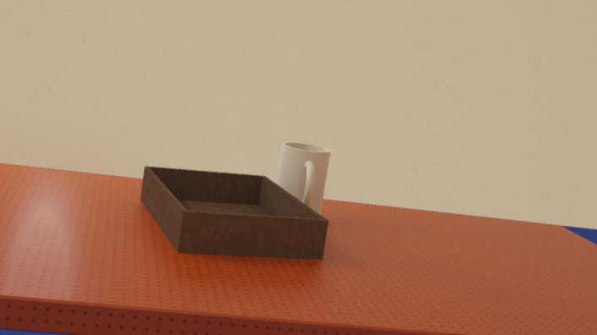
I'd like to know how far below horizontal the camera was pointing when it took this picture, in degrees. approximately 10 degrees
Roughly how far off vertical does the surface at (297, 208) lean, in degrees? approximately 1 degree
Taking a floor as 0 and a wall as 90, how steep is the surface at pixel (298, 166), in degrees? approximately 90 degrees
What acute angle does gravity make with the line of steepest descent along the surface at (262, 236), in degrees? approximately 0 degrees
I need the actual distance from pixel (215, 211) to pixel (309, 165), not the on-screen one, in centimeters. approximately 13.4 cm
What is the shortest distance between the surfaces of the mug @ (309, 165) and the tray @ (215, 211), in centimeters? approximately 0.7 cm
